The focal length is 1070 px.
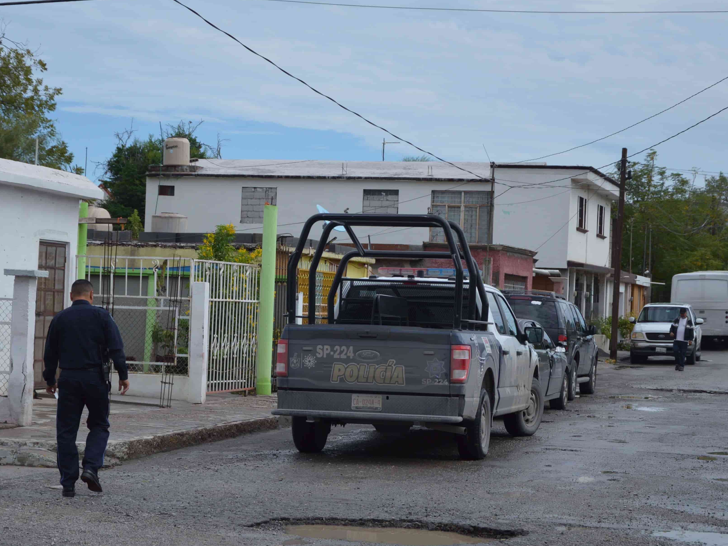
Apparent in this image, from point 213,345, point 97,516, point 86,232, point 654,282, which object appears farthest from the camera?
point 654,282

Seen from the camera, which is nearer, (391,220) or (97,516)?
(97,516)

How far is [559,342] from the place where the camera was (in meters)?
19.1

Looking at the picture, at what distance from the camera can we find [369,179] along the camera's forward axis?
39631mm

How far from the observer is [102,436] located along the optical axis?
8604 millimetres

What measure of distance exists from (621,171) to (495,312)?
81.0 feet

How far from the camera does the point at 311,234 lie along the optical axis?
114 feet

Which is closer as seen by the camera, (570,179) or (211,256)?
(211,256)

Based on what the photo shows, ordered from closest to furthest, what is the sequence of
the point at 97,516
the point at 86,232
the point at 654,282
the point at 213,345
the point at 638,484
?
the point at 97,516
the point at 638,484
the point at 213,345
the point at 86,232
the point at 654,282

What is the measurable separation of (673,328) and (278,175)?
15159 millimetres

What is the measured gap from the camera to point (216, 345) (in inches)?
646

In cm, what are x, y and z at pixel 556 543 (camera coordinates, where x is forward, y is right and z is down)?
(710, 126, 178)

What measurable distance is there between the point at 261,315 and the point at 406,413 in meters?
7.22

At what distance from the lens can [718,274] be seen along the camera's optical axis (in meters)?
41.8

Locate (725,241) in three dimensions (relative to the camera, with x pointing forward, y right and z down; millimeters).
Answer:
(69253, 23023, -2028)

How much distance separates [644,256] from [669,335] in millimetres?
31925

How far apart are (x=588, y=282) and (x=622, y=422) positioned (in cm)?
3264

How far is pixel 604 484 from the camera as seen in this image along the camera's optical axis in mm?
9783

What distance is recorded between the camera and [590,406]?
18.9 metres

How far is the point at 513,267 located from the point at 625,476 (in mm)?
26152

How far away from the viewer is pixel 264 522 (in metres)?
7.59

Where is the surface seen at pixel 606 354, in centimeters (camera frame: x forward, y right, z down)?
(3893, 874, 293)
